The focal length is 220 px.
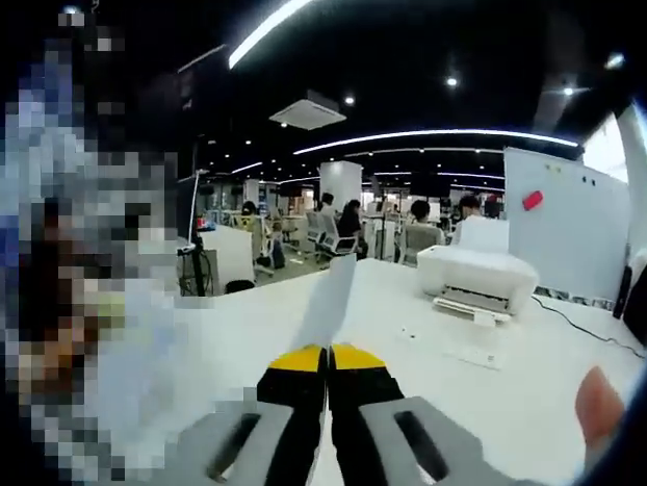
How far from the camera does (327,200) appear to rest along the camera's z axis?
3.892 metres

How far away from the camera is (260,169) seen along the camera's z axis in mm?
4825

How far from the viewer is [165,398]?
8.27 inches

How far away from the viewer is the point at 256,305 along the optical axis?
0.590 m

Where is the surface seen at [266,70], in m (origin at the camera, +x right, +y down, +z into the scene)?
(-0.729, -2.220, 2.089)

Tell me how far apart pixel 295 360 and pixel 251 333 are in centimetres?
41.3

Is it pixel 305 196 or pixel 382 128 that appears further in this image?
pixel 305 196

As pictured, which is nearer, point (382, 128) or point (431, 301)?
point (431, 301)

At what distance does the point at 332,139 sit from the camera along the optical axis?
14.988 feet

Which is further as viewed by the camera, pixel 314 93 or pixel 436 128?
pixel 436 128

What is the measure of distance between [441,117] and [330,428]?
420.6 cm

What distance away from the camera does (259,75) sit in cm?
217.8

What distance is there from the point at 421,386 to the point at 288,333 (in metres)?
0.307

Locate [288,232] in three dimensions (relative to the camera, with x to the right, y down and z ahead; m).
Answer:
(-0.782, -0.235, 4.880)

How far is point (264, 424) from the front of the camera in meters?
0.046

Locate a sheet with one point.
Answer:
(326, 298)

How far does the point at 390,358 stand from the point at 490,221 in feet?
2.500

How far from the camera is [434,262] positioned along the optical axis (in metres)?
0.641

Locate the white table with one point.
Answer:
(513, 405)
